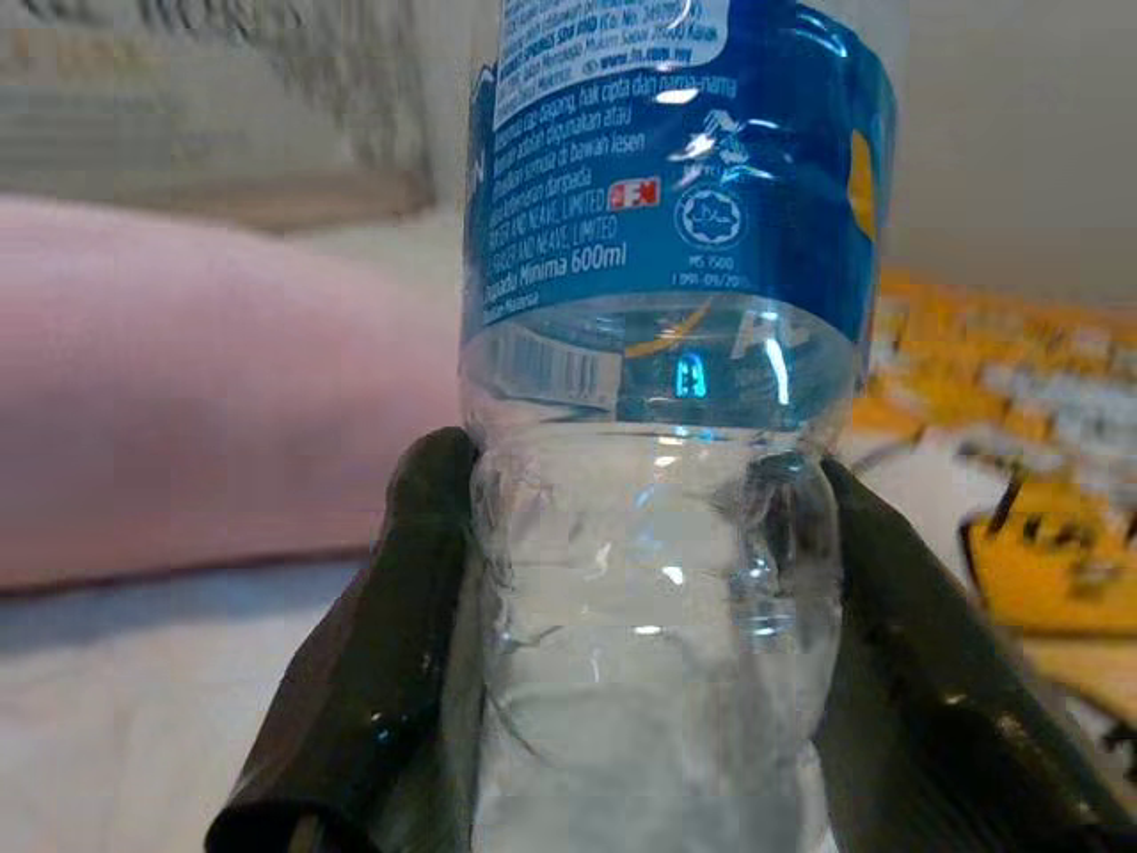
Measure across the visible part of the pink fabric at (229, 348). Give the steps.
Real span ≈ 14.4 cm
Edge pixels: (229, 231), (229, 560)
Span in pixels = 560 - 231 = 329 px
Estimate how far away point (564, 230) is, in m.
0.076
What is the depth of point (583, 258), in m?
0.075
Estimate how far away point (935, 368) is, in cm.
73.5
